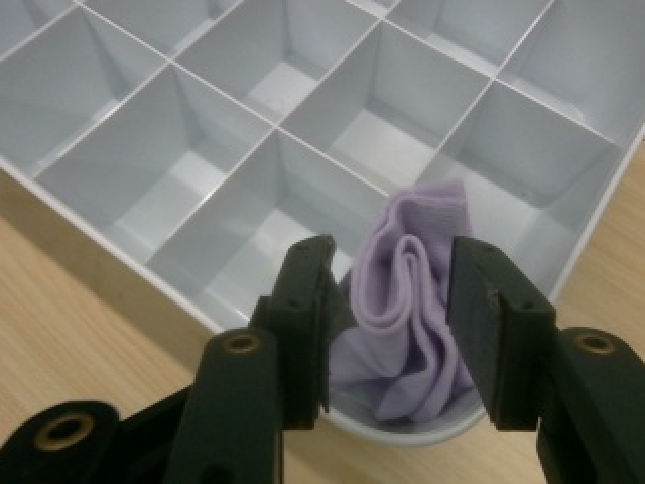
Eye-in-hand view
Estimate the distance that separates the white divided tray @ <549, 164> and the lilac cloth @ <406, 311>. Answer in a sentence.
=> Going straight from the white divided tray @ <549, 164> to the lilac cloth @ <406, 311> covers 126 millimeters.
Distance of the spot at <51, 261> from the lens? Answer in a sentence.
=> The spot at <51, 261> lies at roughly 229 millimeters from the camera.
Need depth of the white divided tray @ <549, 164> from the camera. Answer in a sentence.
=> The camera sees the white divided tray @ <549, 164> at a depth of 206 millimeters.
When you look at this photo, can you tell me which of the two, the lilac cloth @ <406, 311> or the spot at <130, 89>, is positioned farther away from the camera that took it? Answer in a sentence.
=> Between the lilac cloth @ <406, 311> and the spot at <130, 89>, the more distant from the lens is the spot at <130, 89>.
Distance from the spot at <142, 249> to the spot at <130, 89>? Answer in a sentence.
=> The spot at <142, 249> lies at a distance from the spot at <130, 89> of about 100 millimeters.
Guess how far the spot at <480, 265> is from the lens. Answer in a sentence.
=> The spot at <480, 265> lies at roughly 84 millimeters from the camera.
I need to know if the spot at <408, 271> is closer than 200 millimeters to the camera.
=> yep
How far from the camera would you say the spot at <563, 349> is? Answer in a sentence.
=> From where the picture was taken, the spot at <563, 349> is about 64 millimeters away.
